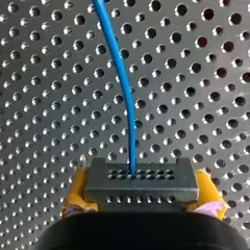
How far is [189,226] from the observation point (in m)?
0.080

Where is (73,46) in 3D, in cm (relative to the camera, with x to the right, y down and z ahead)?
(-4.4, -6.7, 27.2)

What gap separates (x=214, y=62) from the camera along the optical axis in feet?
0.807

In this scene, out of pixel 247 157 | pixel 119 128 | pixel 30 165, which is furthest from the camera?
pixel 30 165

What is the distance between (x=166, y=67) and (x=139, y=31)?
0.116ft

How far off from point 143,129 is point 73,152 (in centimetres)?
7.9

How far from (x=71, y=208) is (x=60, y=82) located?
0.193m

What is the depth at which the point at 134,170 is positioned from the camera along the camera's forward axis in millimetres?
119

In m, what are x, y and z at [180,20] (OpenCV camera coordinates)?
(0.042, -0.080, 0.240)

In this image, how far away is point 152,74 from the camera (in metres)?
0.263

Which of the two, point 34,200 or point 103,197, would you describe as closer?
point 103,197

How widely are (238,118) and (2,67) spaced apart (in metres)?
0.217

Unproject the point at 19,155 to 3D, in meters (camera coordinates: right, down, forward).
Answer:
(-0.113, 0.033, 0.339)

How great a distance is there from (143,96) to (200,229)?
0.658ft

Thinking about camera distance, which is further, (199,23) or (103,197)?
(199,23)

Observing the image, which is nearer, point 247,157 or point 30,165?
point 247,157

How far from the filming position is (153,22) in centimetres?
24.6

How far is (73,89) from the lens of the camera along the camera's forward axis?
289mm

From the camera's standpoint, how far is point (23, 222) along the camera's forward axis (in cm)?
38.4

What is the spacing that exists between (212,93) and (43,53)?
15.1cm

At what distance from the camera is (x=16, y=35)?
28.5cm

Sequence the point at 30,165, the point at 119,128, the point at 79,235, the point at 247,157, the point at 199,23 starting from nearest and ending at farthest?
1. the point at 79,235
2. the point at 199,23
3. the point at 247,157
4. the point at 119,128
5. the point at 30,165

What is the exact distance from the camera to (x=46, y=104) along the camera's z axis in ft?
0.995
